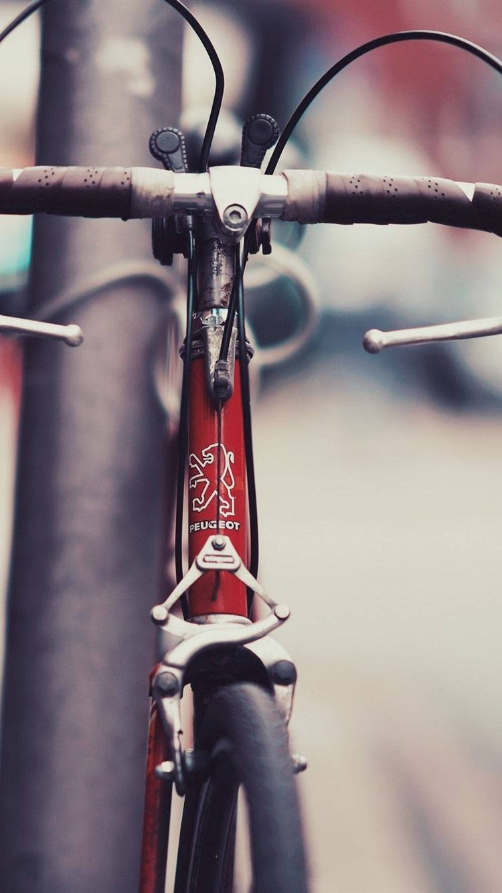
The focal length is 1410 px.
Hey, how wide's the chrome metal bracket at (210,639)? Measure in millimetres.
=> 81 mm
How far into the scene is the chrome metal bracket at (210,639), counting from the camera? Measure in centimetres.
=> 75.1 cm
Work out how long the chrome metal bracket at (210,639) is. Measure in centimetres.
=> 13.0 cm
